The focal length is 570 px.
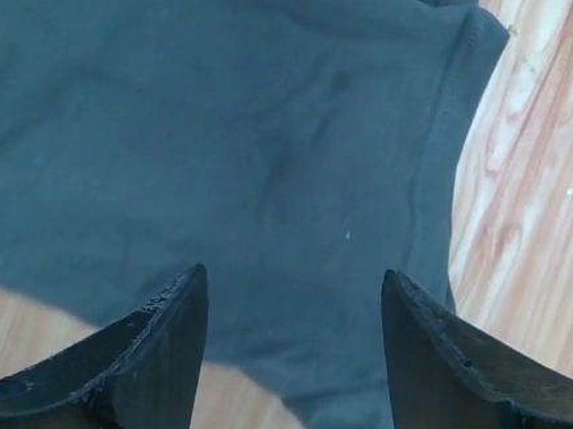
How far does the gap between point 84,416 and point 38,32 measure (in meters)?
0.187

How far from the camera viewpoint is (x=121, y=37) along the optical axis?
0.701 ft

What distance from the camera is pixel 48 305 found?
0.749 ft

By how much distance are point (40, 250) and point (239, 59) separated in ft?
0.342

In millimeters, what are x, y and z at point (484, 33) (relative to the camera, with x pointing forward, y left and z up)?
(225, -79, 72)

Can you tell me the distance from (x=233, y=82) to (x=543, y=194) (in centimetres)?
13.5

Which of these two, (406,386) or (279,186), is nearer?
(406,386)

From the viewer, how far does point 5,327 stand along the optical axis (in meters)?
0.228

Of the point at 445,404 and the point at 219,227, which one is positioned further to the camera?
the point at 219,227

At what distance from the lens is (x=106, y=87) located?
0.705 feet

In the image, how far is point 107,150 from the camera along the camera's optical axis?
8.53 inches

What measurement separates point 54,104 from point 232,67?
2.66 inches

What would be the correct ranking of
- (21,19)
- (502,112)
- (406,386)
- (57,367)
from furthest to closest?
1. (502,112)
2. (21,19)
3. (406,386)
4. (57,367)

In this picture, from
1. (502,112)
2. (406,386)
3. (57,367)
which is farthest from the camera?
(502,112)

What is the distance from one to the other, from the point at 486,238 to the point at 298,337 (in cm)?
8.8

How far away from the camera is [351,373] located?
0.762 ft

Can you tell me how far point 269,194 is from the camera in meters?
0.223

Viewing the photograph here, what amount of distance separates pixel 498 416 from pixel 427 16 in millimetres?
193

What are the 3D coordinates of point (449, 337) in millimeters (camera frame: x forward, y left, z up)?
(98, -28, -21)

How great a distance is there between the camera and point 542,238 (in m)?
0.235

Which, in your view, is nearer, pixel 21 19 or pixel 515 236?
pixel 21 19

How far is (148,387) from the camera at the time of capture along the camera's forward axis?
86 millimetres

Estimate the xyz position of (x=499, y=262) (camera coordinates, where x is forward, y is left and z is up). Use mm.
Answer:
(235, -89, -20)
